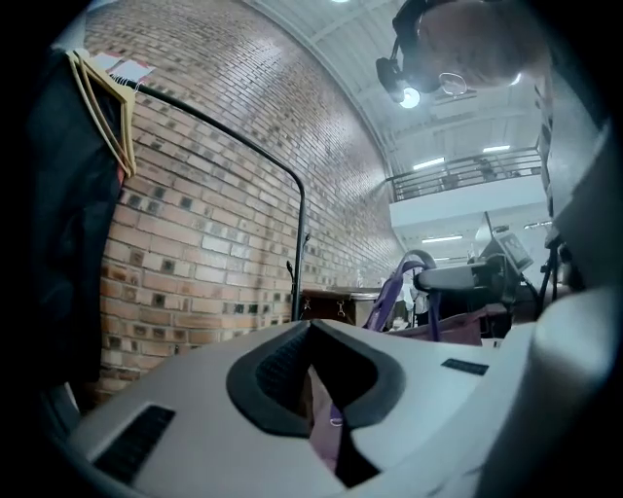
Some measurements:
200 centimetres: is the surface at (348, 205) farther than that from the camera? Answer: no
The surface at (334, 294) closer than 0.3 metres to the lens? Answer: no
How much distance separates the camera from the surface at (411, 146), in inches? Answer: about 159.8 inches
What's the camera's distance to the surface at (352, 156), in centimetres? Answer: about 190.8 centimetres
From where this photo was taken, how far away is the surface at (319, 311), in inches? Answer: about 26.1 inches
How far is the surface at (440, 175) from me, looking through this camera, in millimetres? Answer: about 3192 millimetres
